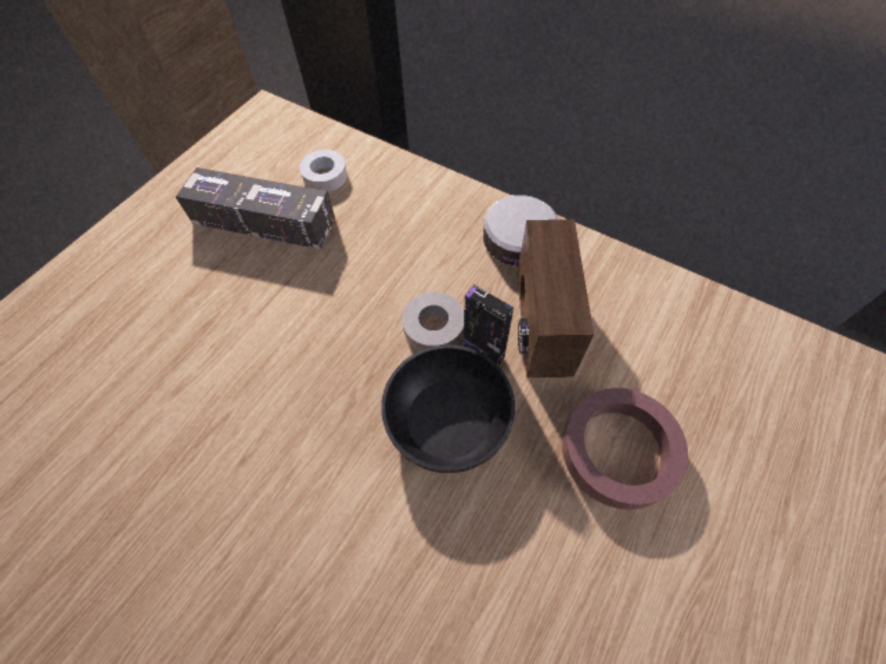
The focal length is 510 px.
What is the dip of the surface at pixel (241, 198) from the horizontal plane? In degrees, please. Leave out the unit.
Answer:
0
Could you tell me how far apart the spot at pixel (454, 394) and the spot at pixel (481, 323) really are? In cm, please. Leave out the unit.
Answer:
8.3
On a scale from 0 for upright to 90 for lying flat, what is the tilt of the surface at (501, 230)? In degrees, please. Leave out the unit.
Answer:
89
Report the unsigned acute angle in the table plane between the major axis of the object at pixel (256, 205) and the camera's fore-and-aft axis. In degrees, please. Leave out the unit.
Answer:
73
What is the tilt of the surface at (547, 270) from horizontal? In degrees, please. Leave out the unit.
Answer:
0
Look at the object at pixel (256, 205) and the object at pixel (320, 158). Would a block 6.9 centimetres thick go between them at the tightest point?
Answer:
No
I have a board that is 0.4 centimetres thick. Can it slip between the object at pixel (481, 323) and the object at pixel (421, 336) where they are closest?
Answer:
Yes
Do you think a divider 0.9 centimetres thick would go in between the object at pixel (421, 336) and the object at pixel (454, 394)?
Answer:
Yes
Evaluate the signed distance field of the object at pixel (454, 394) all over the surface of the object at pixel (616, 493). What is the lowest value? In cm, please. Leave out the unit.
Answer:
5.1
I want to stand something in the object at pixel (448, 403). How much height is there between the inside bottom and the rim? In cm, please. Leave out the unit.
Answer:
3.8
